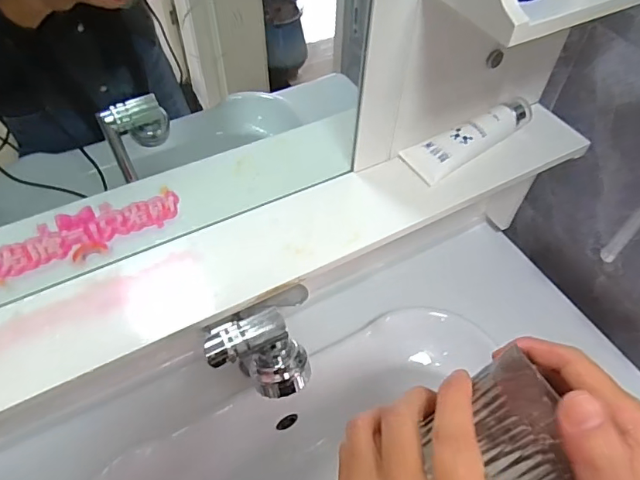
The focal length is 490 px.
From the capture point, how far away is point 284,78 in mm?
2222

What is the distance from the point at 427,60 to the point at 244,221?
0.798ft

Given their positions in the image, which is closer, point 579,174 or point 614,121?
point 614,121

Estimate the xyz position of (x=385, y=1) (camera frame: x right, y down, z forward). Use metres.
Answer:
(0.054, -0.197, 0.408)

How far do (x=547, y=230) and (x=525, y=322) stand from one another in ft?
0.498

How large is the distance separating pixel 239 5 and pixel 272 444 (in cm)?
167.9

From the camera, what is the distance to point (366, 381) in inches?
25.03

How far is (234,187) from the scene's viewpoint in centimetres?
54.2

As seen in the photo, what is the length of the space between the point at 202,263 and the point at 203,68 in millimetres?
1752

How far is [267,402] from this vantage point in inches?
25.01

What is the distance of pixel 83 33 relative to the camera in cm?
75.2

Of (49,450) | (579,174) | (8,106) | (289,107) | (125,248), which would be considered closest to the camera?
(125,248)

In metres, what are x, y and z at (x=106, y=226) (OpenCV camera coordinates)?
(-0.189, -0.012, 0.437)

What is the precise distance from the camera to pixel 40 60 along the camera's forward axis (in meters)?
0.736

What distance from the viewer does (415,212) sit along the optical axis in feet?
1.754

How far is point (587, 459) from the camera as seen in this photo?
202 millimetres

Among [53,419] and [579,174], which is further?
[579,174]

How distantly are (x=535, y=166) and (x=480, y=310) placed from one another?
270mm

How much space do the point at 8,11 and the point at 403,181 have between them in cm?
50.7

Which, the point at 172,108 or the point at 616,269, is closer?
the point at 616,269

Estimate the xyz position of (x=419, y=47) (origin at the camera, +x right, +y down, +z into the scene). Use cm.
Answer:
(9.3, -18.0, 46.2)

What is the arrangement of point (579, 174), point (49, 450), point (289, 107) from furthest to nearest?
1. point (289, 107)
2. point (579, 174)
3. point (49, 450)

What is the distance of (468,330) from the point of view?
2.143 ft
